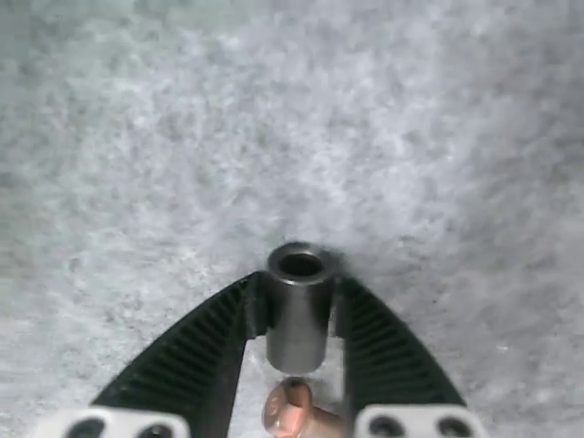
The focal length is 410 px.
<question>What is the distance between the camera and the sleeve near (297, 318)?
(A) 109 millimetres (B) 173 millimetres</question>
<answer>(A) 109 millimetres</answer>
<question>What's the distance from my viewpoint to the surface at (266, 415)?
(A) 138 millimetres (B) 79 millimetres</question>
<answer>(A) 138 millimetres</answer>
<question>The surface at (76, 386) vs the surface at (496, 345), which is nearer the lens?
(A) the surface at (496, 345) (B) the surface at (76, 386)</question>
<answer>(A) the surface at (496, 345)</answer>
